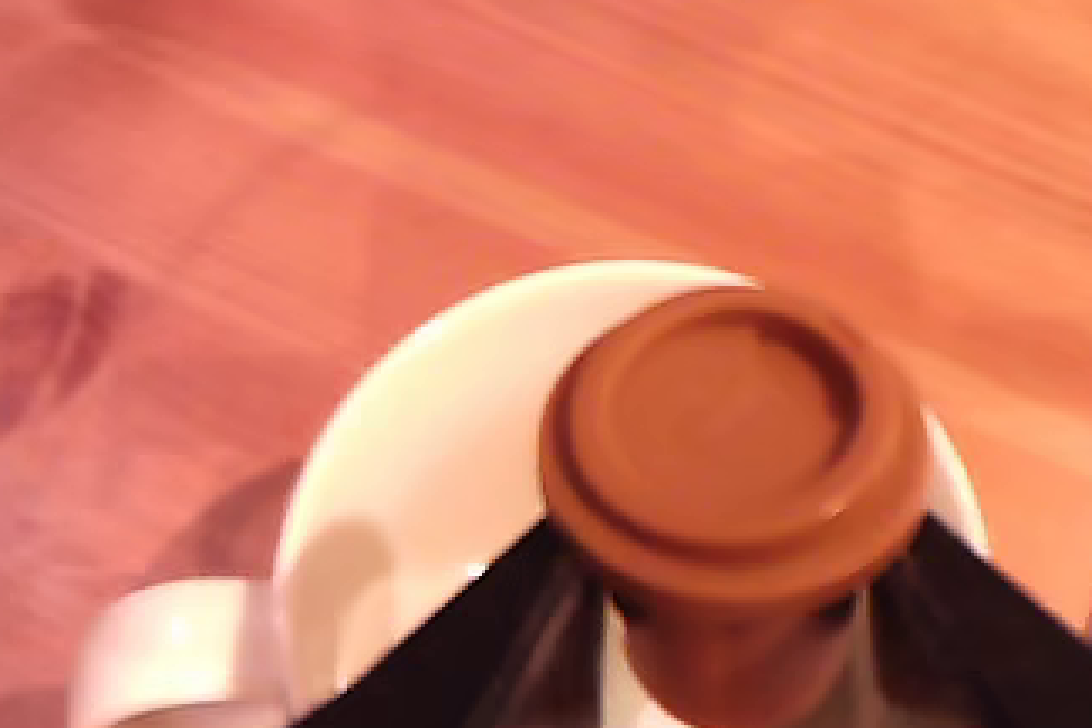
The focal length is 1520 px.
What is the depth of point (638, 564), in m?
0.108
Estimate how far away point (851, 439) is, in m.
0.111
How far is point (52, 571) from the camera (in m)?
0.253
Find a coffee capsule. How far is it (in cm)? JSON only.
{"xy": [729, 510], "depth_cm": 10.7}
